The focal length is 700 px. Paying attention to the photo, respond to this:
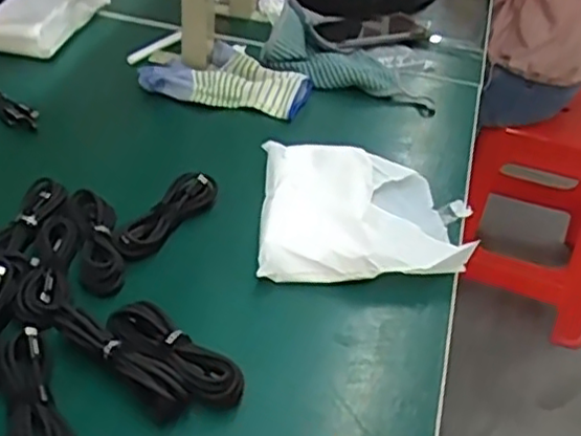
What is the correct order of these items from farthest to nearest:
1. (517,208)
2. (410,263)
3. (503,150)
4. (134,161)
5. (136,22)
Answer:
(517,208)
(503,150)
(136,22)
(134,161)
(410,263)

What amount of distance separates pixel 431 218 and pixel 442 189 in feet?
0.190

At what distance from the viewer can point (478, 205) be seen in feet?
6.171

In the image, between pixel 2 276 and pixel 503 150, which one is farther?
pixel 503 150

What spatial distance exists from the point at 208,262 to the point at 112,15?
48.2 centimetres

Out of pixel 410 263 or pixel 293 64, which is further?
pixel 293 64

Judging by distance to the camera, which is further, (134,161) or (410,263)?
(134,161)

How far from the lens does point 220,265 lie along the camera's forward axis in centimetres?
57.0

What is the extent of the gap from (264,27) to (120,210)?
0.307 m

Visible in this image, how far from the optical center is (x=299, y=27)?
2.801 ft

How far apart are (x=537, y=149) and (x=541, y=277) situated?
28.6 cm

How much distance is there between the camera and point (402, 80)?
83.7cm

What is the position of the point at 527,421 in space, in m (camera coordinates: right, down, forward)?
(0.483, 0.416, 1.425)

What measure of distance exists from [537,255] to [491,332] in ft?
1.495

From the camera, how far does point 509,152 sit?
1520mm

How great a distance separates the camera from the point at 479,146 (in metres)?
1.591

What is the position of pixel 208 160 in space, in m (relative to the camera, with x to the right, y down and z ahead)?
(-0.089, -0.062, 0.766)

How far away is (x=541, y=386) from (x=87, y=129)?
1.141 m

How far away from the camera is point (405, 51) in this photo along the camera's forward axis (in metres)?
0.898

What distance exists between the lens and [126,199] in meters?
0.785

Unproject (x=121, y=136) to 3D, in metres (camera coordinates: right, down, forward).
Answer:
(-0.186, -0.090, 0.781)

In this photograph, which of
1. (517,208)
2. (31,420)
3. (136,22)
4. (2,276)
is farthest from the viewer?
(517,208)

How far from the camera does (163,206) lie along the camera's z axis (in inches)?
23.59
